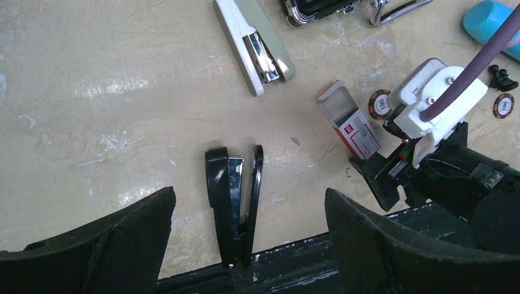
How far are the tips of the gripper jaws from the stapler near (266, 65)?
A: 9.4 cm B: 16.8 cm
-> B
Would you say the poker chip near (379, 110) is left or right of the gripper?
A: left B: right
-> B
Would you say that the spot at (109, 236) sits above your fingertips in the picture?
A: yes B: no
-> B
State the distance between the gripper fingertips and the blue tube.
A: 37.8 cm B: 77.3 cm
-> A
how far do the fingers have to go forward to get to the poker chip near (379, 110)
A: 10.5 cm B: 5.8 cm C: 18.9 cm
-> C
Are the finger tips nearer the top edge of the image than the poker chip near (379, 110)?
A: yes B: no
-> B
